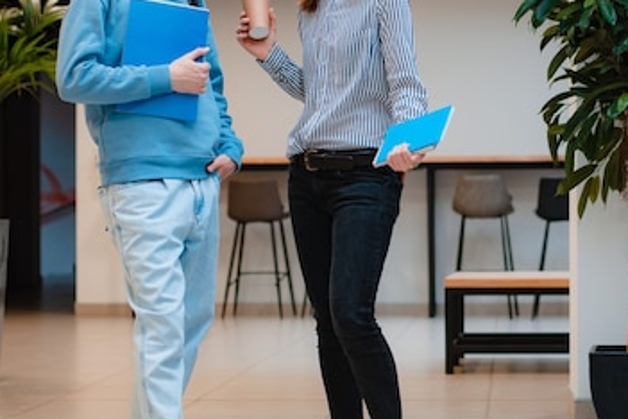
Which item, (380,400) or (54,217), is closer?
(380,400)

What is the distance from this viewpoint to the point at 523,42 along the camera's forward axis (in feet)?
34.3

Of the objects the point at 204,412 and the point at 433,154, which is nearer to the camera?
the point at 204,412

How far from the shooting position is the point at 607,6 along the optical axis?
166 inches

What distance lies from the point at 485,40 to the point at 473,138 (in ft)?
2.40

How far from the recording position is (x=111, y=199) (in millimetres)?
3254

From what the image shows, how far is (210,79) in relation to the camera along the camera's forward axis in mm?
3505

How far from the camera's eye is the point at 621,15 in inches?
171

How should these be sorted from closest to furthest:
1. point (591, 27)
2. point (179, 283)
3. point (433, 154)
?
point (179, 283) → point (591, 27) → point (433, 154)

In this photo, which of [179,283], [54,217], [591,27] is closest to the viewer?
[179,283]

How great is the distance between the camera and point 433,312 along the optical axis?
395 inches

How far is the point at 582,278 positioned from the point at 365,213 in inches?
66.0

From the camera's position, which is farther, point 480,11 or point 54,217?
point 54,217

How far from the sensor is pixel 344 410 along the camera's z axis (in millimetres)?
3451

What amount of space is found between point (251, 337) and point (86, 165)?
8.13ft

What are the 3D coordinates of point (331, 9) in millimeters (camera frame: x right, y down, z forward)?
(42, -466, 3351)

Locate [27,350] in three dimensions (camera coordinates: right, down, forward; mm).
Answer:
(-1497, 734, 7619)

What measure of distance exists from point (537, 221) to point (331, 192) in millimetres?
7312

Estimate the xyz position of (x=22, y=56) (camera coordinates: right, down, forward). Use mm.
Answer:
(-1199, -630, 5958)

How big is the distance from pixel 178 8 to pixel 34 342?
201 inches

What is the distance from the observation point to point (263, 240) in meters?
10.6

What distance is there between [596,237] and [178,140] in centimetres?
189

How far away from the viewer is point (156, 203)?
10.4ft
